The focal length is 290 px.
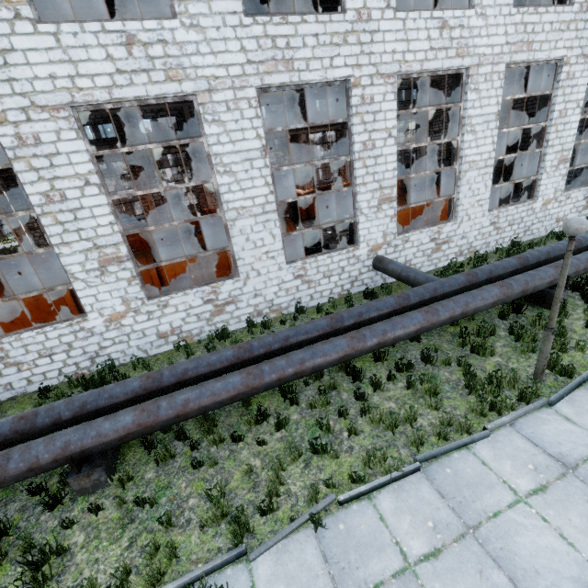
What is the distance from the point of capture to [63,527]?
193 inches

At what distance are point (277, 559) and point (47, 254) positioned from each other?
70.2ft

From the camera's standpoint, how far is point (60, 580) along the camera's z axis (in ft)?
14.2

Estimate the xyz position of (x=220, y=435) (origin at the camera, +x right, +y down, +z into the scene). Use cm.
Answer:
(-151, 289, 598)

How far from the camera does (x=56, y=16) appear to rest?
1042 cm

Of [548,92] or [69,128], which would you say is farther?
[548,92]

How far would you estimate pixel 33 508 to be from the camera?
5387mm

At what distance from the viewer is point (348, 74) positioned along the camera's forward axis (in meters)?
8.62

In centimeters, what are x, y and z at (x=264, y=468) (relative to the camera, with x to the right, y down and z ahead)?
(-55, 322, 543)

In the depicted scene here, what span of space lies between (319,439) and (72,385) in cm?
736

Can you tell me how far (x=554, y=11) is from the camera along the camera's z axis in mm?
10133

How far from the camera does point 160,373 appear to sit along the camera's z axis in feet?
21.0

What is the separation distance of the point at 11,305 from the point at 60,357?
3.69 m

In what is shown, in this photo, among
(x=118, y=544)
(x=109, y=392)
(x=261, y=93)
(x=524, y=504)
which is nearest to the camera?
(x=524, y=504)

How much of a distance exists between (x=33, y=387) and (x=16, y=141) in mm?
6665

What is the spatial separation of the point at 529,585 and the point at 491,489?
114 centimetres

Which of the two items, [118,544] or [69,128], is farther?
[69,128]

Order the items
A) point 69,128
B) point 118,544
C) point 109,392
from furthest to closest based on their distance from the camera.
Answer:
point 69,128 > point 109,392 > point 118,544

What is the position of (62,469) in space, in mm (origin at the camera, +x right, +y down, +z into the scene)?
(-4759, 3623, 6055)

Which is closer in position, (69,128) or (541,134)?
(69,128)

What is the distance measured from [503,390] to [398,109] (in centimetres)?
2904

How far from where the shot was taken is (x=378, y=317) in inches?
303

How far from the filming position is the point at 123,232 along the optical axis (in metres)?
8.21
